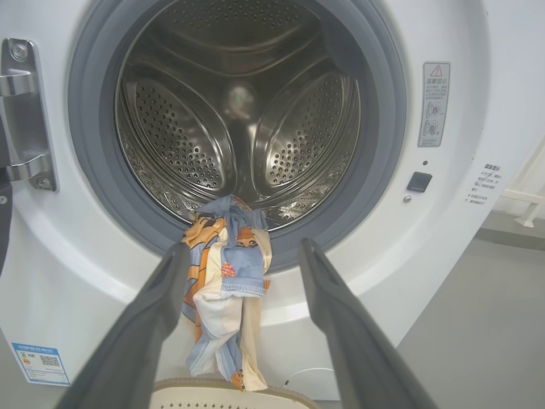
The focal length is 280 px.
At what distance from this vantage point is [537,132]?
0.26 m

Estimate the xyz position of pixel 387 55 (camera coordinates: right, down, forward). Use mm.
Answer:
(97, -126, 245)

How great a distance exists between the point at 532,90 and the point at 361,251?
0.719 feet

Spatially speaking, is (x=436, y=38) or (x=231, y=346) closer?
(x=436, y=38)

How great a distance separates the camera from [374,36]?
234mm

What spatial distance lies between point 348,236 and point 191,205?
231 millimetres

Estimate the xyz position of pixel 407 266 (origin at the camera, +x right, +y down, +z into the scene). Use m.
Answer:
(0.166, 0.076, 0.349)

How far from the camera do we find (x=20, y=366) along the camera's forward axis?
380mm

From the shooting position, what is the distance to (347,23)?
228mm

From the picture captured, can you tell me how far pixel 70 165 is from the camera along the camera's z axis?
0.27 m

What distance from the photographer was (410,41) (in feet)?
0.80

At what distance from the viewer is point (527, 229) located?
54.85 inches

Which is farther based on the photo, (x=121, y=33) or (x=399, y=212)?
(x=399, y=212)

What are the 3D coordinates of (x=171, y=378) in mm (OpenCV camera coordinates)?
(-154, 267, 398)

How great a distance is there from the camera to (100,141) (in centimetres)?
26.1

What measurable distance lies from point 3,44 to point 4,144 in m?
0.09

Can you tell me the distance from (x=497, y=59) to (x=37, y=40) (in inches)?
15.08

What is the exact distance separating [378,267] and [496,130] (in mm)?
189

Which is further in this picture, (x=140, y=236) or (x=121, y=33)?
(x=140, y=236)

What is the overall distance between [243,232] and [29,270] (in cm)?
25.9

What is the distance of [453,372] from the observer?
0.79 meters
